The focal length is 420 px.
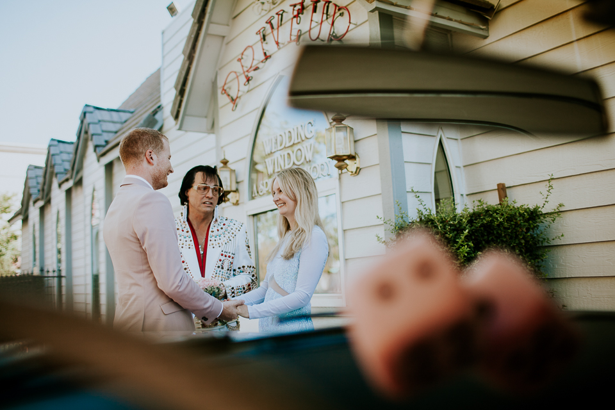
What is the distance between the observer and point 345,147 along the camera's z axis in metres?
3.59

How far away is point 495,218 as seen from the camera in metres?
3.03

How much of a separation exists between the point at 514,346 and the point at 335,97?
386mm

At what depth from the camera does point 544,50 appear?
647mm

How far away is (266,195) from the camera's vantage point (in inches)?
188

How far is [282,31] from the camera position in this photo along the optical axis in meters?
4.51

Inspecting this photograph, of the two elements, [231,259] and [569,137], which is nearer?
[569,137]

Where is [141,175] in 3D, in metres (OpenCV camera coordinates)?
(-0.77, -0.14, 1.94)

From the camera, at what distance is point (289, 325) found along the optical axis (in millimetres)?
738

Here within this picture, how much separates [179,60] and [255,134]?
3497 millimetres

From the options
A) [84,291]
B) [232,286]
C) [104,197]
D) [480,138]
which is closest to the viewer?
[84,291]

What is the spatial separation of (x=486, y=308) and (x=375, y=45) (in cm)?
36

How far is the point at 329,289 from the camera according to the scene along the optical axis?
409cm

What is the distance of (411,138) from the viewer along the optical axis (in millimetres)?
3633

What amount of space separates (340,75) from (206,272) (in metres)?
2.32

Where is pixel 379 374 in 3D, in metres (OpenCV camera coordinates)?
(0.06, 0.13, 0.33)

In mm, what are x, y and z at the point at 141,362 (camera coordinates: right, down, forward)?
(-138, 130, 345)

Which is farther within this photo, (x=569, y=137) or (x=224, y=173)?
(x=224, y=173)

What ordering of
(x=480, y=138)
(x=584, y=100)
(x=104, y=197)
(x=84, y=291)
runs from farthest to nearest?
(x=104, y=197) → (x=480, y=138) → (x=584, y=100) → (x=84, y=291)

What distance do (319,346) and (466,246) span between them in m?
2.61

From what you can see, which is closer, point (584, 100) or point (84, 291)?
point (84, 291)

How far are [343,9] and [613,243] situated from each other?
114 inches

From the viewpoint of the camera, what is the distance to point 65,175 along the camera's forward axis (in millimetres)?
12461
